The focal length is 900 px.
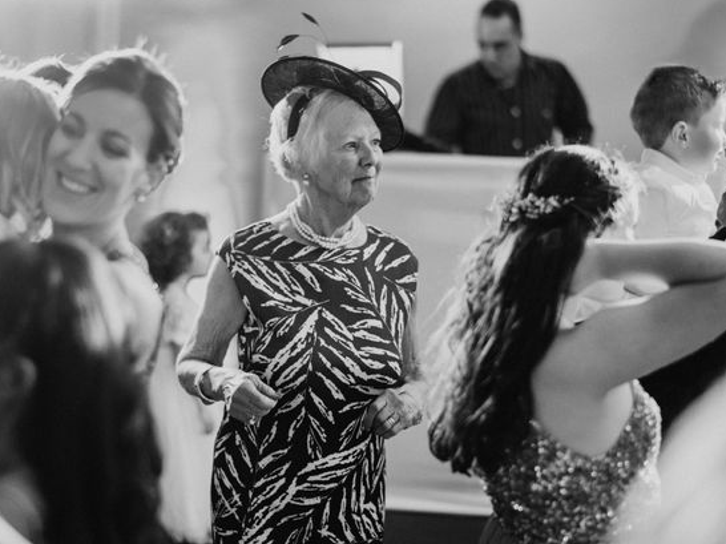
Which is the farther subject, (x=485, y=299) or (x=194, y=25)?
(x=194, y=25)

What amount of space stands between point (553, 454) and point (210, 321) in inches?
27.0

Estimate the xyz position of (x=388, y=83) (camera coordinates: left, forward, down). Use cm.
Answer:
(-5, 170, -36)

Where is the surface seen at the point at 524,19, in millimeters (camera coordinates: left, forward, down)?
(-450, 2518, -704)

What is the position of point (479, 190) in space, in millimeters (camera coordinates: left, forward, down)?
(-292, 2268, -204)

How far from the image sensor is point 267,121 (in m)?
2.24

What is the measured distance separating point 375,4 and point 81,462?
58.1 inches

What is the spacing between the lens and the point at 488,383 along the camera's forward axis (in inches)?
51.7

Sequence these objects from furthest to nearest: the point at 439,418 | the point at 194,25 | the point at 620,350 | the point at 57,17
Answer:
the point at 194,25 → the point at 57,17 → the point at 439,418 → the point at 620,350

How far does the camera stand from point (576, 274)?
1.32 metres

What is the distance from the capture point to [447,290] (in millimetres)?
2156

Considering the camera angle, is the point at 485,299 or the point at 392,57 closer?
the point at 485,299

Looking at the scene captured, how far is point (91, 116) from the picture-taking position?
1522mm

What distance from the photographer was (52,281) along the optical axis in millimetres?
1511

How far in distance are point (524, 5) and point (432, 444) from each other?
1.50m

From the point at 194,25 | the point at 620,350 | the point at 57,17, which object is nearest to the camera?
the point at 620,350

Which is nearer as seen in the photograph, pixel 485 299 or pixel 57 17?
pixel 485 299

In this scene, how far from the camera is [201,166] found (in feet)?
7.25

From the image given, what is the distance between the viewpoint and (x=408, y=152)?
7.74 ft

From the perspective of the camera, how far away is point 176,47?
2250 millimetres

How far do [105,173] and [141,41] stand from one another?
2.16 ft

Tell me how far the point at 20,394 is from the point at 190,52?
110 centimetres

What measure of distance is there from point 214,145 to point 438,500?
106 centimetres
